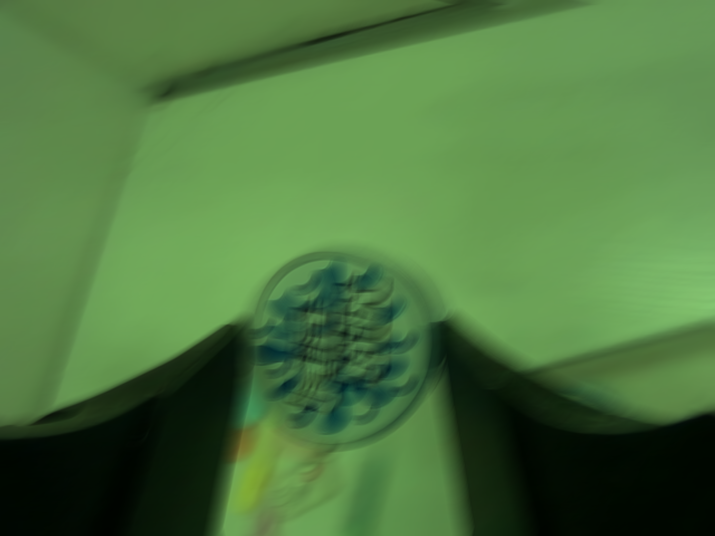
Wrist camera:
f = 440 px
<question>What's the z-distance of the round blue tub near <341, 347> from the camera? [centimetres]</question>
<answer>13.9</answer>
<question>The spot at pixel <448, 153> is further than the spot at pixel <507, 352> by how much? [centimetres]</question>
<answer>7.6</answer>
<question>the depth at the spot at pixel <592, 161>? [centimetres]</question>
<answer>32.1</answer>
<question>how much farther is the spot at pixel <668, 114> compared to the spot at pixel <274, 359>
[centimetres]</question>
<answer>15.5</answer>
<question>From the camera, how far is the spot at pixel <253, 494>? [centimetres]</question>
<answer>39.2</answer>
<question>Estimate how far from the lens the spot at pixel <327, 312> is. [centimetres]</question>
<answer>14.1</answer>
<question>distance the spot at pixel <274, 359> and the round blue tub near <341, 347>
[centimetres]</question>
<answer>2.4</answer>
